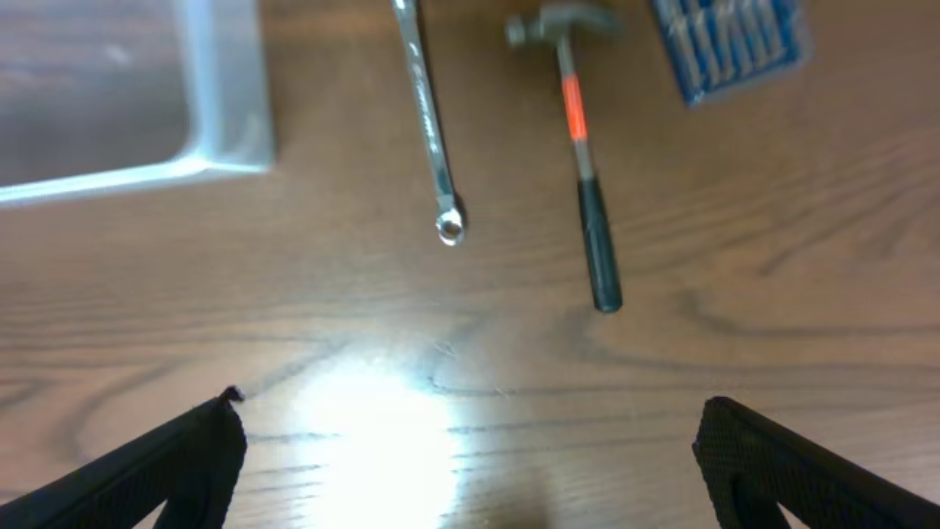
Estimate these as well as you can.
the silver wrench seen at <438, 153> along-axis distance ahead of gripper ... 21.8 cm
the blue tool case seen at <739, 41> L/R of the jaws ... right
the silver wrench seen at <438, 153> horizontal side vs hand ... left
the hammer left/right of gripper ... right
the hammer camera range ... 27.2 cm
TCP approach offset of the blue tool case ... 23.4 cm
